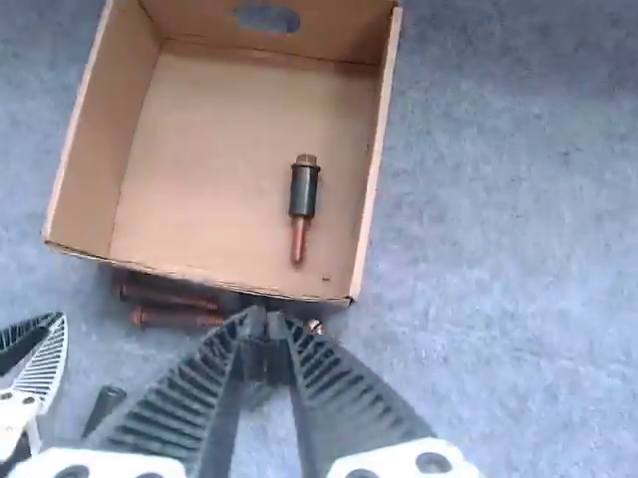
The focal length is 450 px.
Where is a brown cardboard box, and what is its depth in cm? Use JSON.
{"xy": [197, 110], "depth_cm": 34.4}
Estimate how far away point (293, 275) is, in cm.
31.1
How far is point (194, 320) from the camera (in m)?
0.31
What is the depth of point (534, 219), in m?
0.31
